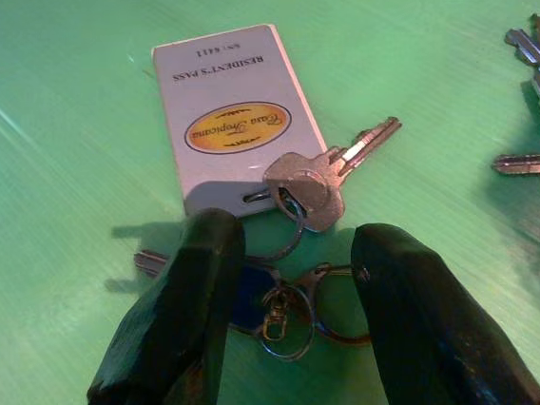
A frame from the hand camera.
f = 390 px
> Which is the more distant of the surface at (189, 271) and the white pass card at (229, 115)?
white pass card at (229, 115)
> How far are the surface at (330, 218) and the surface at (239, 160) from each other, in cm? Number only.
3.6
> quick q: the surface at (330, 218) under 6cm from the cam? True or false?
false
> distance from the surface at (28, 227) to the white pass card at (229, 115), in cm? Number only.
7.7
